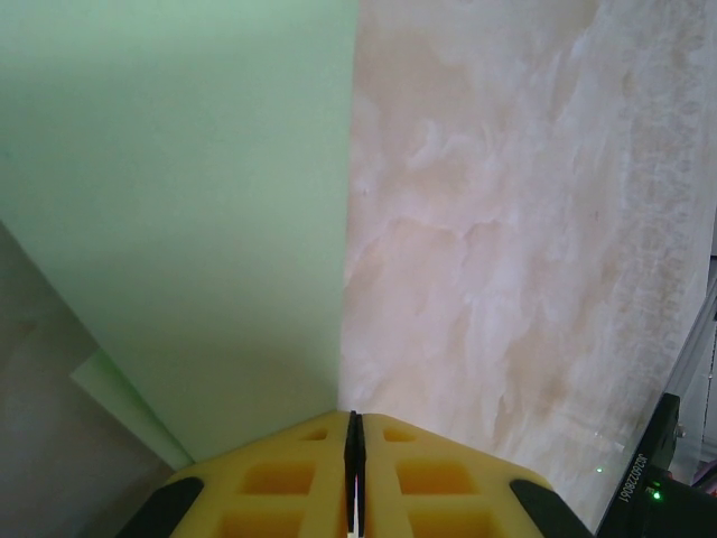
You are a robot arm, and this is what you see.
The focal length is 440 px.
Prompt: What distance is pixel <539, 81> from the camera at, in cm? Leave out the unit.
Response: 13.3

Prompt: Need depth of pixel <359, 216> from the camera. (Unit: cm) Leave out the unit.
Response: 9.0

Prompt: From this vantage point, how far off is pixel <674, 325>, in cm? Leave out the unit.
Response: 34.4

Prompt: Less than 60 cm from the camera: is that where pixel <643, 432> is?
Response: Yep

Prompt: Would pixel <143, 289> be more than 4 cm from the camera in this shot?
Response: Yep

